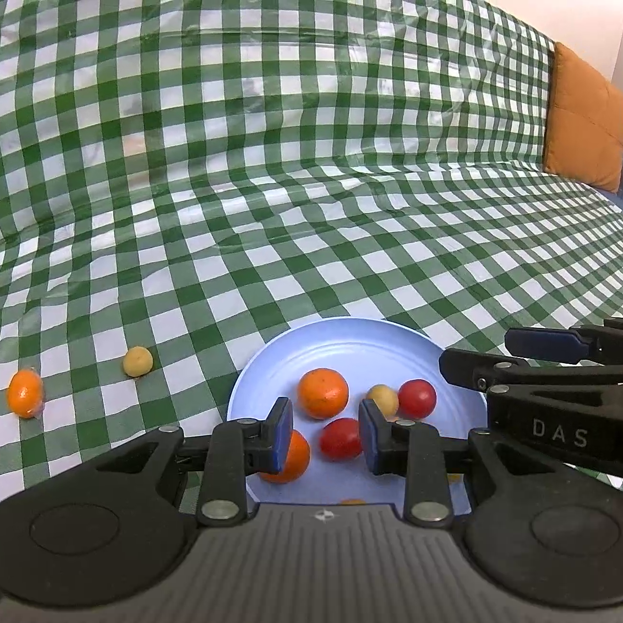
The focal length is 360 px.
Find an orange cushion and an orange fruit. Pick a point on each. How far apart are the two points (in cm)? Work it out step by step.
Orange cushion: pixel (585, 137), depth ≈ 78.2 cm
Orange fruit: pixel (322, 390), depth ≈ 25.5 cm
Offset across the image ≈ 102.0 cm
Depth offset = 78.2 - 25.5 = 52.7 cm
Distance = √(offset across the image² + depth offset²) = √(102.0² + 52.7²) = 114.8 cm
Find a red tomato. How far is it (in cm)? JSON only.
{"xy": [338, 442], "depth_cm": 23.7}
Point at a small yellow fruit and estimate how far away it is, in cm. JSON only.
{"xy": [138, 360], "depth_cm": 27.3}
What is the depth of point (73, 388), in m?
0.25
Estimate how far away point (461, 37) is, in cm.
54.4
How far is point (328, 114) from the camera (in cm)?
53.1
